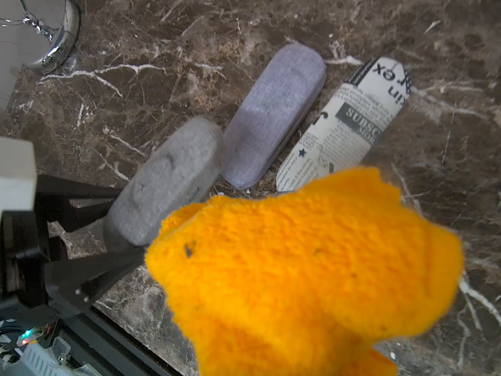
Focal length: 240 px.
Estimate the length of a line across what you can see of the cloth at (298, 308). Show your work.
Real span ≈ 8.4 cm
Endpoints: (183, 332), (461, 276)
Span in the image = √((461 - 183)² + (332 - 276)²) = 284 px
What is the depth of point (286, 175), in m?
0.240
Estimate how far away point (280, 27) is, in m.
0.302
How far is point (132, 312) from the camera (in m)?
0.323
